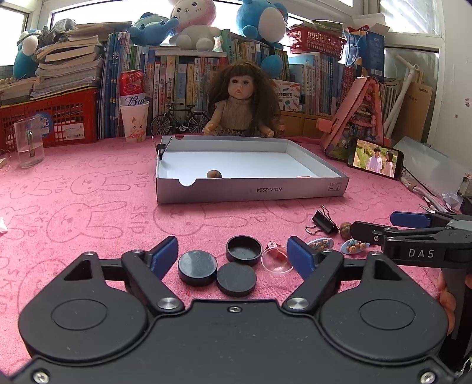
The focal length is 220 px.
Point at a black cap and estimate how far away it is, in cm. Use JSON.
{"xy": [244, 249], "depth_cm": 20.4}
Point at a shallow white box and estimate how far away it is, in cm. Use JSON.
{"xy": [251, 189], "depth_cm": 29.2}
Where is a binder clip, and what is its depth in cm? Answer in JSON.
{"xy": [161, 149], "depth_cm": 36.4}
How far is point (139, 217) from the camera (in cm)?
23.9
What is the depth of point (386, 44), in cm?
68.3
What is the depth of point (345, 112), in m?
0.515
